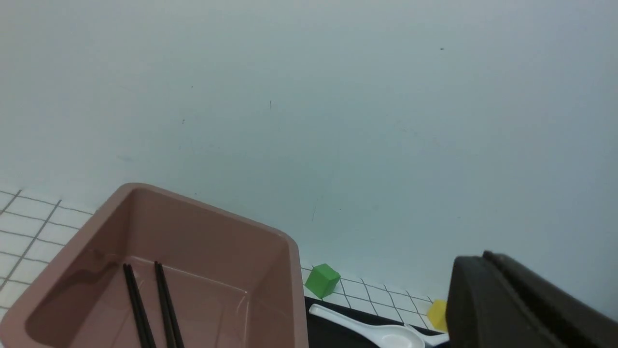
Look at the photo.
What's the range from the camera to the spot at column 84, row 212?
607 millimetres

At what distance from the camera does the box seen at column 289, row 247 appear?
561 millimetres

Say whether the spot at column 372, row 41 is located less than 1000 millimetres from the camera that shot this.
yes

In three-dimensional space, how far apart are the spot at column 84, row 212 and the box seen at column 289, row 247?
293 millimetres

How far from the spot at column 539, row 241 is the spot at column 372, row 41?
486 millimetres

How far off is the spot at column 539, row 241 from whoever took this picture?
790 millimetres

Estimate how far from the lens the spot at column 407, row 315 is.
730 millimetres

From where this photo was taken, how far away is the spot at column 131, row 65?
552 millimetres

